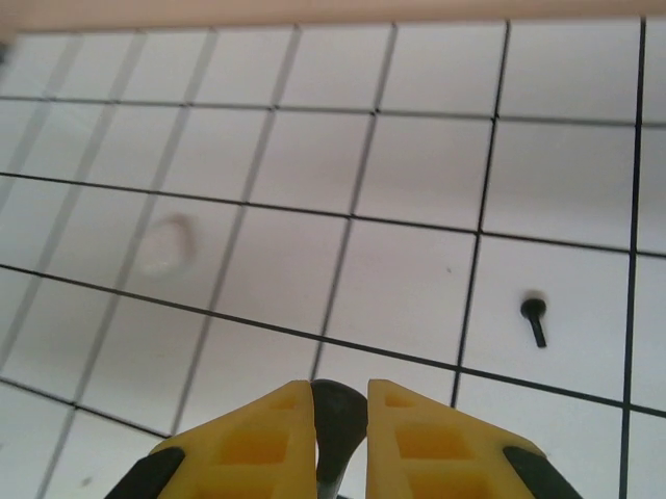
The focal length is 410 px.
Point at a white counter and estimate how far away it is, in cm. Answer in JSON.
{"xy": [271, 270], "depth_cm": 33.8}
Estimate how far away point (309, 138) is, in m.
0.369
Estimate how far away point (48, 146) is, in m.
0.456
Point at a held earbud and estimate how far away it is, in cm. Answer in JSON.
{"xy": [337, 411], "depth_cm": 9.2}
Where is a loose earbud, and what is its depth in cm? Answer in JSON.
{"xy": [534, 316], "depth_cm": 27.2}
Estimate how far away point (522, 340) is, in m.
0.275
